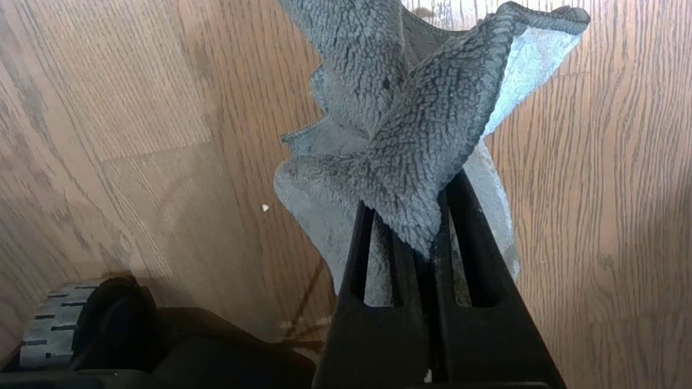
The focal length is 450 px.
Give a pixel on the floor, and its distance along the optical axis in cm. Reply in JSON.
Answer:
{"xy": [663, 174], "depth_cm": 45.8}

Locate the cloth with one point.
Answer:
(410, 117)

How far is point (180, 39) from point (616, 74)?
423 millimetres

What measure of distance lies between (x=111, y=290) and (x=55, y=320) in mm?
61

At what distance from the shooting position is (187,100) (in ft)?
1.484

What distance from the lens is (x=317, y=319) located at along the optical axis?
0.557 m

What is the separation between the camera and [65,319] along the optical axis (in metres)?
0.445

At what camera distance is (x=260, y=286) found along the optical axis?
54.2 centimetres

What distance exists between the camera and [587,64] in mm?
418

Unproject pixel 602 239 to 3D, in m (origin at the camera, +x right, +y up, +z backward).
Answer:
(0.289, -0.051, -0.495)

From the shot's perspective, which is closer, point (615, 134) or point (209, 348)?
point (615, 134)

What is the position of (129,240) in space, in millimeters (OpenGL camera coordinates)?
(-246, -51, -526)

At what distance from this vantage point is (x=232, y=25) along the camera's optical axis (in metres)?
0.421

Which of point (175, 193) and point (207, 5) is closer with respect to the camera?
point (207, 5)

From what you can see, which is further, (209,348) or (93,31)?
(209,348)

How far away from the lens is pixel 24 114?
468mm

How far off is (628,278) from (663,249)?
0.052 m

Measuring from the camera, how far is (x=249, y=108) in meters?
0.453

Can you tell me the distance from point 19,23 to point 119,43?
93 millimetres
